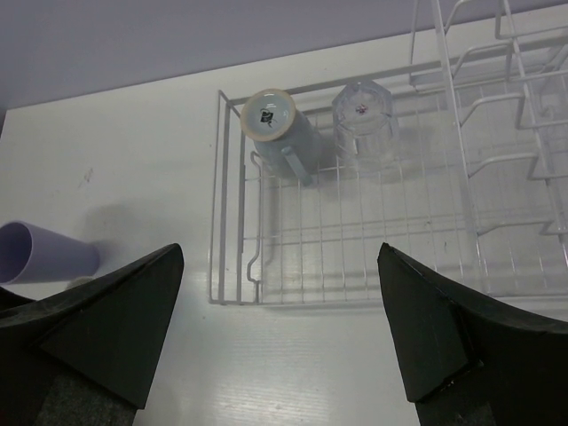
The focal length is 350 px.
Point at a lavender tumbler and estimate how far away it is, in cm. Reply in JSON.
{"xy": [36, 255], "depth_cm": 46.0}
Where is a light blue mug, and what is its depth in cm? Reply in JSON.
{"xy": [288, 144], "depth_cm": 40.3}
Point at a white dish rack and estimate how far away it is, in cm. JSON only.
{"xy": [472, 200], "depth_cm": 44.3}
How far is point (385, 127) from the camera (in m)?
0.368
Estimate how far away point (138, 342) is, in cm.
11.0
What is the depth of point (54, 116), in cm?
69.7
